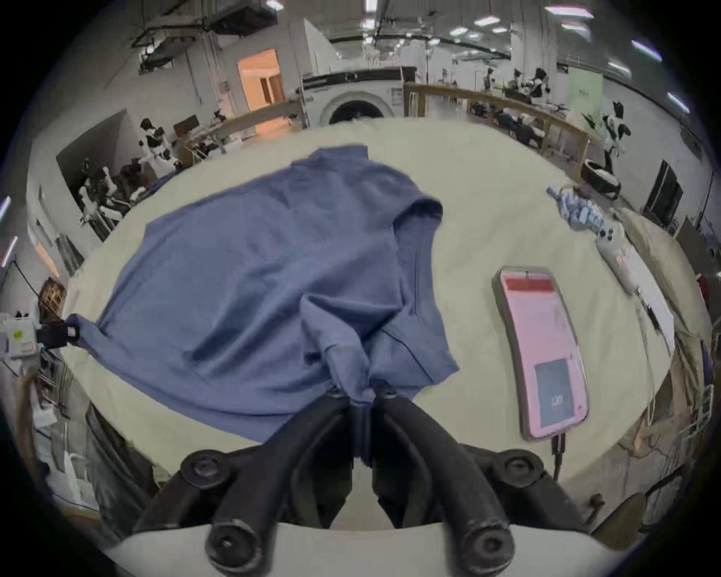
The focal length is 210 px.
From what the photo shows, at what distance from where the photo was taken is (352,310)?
0.144 m

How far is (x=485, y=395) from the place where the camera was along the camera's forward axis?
13.3 centimetres

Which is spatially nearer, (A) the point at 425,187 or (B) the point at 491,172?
(A) the point at 425,187

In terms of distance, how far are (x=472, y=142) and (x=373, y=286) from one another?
598 millimetres

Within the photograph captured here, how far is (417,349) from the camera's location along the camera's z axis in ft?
0.501

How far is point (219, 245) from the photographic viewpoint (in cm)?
24.7

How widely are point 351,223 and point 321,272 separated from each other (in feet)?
0.280

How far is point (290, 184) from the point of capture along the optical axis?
32.1 centimetres

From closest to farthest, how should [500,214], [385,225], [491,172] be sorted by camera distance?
[385,225]
[500,214]
[491,172]

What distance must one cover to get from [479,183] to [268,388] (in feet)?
1.375

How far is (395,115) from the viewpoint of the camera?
1010 mm

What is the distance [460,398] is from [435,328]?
6.1 cm

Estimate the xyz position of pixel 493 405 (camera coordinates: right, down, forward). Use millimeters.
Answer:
(102, 90, 127)

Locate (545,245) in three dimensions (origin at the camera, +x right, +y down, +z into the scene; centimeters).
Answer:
(25.2, -5.9, 21.6)

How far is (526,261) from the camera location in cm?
20.3

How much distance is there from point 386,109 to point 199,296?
1.373 m

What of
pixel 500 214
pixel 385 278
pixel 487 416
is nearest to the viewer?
pixel 487 416

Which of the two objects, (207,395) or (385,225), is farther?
(385,225)

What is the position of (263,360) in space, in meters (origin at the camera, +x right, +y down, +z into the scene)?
(-0.079, 0.058, 0.155)

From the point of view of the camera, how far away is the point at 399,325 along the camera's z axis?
160 mm

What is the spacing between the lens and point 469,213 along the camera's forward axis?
259 mm

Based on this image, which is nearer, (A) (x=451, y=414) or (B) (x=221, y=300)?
(A) (x=451, y=414)

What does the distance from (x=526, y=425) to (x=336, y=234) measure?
25.8cm
